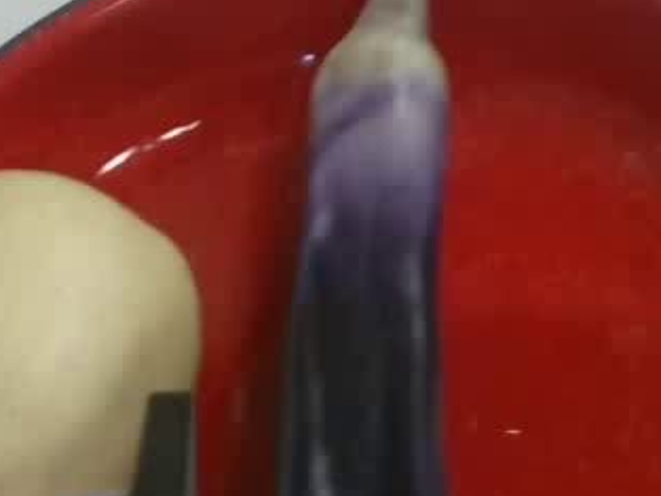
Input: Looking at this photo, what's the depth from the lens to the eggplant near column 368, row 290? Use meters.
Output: 0.248 m
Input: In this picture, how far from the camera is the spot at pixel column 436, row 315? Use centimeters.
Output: 25.1 cm
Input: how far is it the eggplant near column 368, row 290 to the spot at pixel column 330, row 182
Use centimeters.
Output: 2.5 cm
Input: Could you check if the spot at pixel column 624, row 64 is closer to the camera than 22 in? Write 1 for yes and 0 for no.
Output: 1
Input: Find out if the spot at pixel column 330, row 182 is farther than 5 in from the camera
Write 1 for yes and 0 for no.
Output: 1
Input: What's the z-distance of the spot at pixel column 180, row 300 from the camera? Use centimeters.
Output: 24.7 cm
